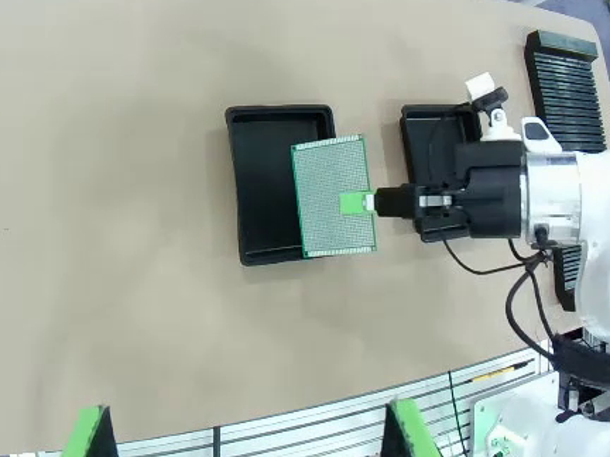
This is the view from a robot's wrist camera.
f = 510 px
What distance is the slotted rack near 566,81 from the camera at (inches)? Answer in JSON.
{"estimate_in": 32.2}
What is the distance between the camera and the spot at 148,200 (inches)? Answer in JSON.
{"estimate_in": 22.8}
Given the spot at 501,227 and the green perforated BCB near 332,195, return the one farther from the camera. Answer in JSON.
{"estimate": "green perforated BCB near 332,195"}
